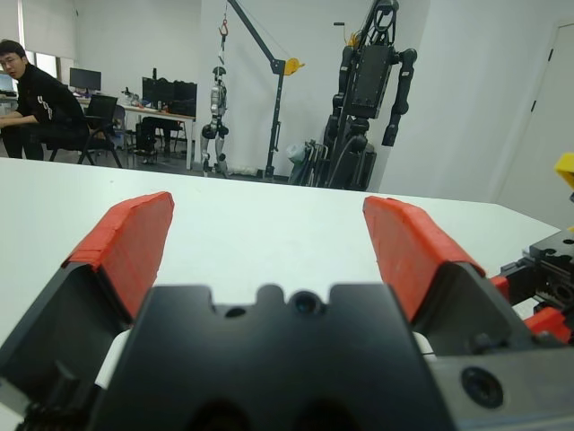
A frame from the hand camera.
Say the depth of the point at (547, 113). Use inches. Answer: Approx. 84.3 inches.
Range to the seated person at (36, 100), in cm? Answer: Approx. 192.1 centimeters.
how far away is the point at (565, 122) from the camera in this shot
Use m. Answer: Approx. 2.032 meters.
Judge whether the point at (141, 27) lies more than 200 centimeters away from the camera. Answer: Yes.
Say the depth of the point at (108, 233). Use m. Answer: Approx. 0.085 meters.
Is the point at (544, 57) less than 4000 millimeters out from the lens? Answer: Yes.
